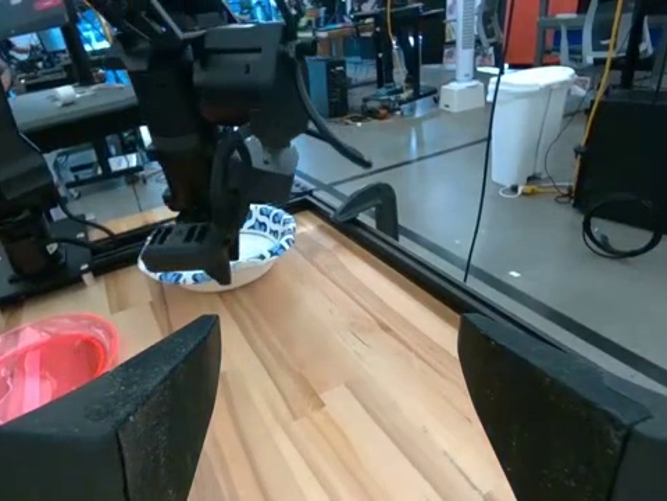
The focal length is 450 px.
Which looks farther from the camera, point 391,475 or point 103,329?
point 103,329

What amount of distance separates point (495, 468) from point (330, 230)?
0.371m

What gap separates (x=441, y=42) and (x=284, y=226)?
5.042 metres

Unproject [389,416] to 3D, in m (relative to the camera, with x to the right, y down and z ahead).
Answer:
(0.040, 0.120, 0.328)

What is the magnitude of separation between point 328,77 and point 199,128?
4.494 metres

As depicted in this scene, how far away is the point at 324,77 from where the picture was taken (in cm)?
451.1

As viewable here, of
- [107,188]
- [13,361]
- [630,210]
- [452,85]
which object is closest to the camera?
[13,361]

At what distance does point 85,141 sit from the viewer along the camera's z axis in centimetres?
86.2

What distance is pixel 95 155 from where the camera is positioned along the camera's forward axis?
3.369 metres

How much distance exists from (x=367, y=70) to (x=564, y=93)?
2876mm

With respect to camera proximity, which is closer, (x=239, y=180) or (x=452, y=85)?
(x=239, y=180)

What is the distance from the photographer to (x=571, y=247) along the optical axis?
2.099 meters

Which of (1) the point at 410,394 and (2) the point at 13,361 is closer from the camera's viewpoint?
(1) the point at 410,394

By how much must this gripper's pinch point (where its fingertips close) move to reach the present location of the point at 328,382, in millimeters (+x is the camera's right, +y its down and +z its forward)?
(-7, 86, 253)

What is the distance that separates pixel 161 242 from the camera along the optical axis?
0.330m

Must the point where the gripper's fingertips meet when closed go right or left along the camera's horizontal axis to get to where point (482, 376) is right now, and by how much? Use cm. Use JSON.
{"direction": "right", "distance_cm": 2.9}

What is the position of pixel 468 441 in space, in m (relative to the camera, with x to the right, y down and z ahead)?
(0.090, 0.127, 0.305)

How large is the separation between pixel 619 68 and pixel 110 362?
3656 mm

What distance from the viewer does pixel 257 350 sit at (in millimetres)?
403

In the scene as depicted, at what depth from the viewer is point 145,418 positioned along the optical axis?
0.063 meters

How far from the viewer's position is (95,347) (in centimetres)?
41.9

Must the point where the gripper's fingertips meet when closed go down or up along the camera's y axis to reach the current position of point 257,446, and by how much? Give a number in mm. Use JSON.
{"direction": "down", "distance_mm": 118}

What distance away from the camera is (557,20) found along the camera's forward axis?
366.3 cm

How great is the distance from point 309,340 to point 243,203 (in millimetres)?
138

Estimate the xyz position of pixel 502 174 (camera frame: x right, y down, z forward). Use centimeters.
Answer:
(99.4, -44.9, 274.2)

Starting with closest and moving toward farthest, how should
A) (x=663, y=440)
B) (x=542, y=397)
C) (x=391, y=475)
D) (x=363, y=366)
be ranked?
(x=663, y=440) < (x=542, y=397) < (x=391, y=475) < (x=363, y=366)

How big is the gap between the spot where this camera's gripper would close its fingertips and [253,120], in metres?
0.227
